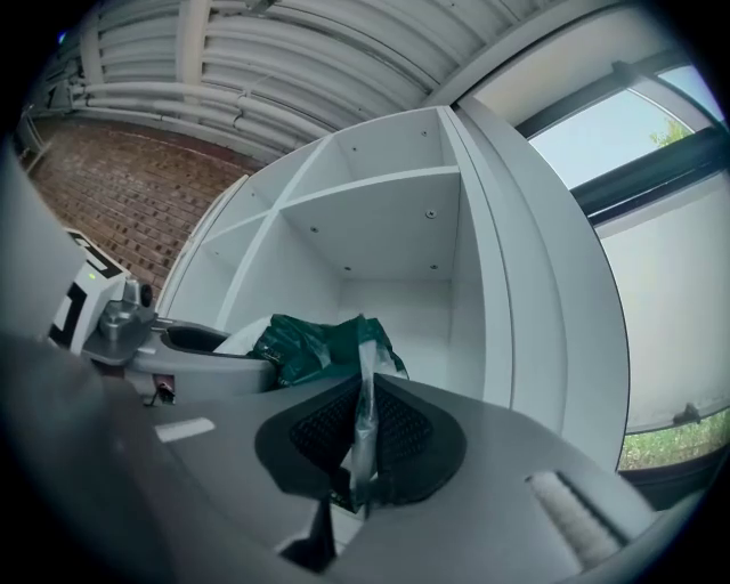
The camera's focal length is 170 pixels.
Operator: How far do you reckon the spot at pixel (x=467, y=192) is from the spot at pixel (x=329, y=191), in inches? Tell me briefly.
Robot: Somewhere around 6.4in.
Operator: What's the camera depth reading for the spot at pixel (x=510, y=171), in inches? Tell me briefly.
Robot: 12.1in or so.
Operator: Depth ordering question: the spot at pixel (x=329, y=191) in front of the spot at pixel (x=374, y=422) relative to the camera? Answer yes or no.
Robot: No
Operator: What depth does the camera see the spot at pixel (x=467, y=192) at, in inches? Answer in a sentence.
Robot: It's roughly 5.0in from the lens.
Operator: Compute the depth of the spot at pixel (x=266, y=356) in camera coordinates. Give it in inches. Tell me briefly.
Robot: 5.2in, roughly.
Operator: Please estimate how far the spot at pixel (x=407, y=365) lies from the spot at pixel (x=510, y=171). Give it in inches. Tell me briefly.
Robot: Estimated: 20.5in.
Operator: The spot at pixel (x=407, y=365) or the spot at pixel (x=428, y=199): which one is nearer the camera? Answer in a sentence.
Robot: I'd say the spot at pixel (x=428, y=199).
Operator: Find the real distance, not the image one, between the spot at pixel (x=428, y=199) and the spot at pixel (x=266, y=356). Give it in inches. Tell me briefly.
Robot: Best guess: 9.1in.
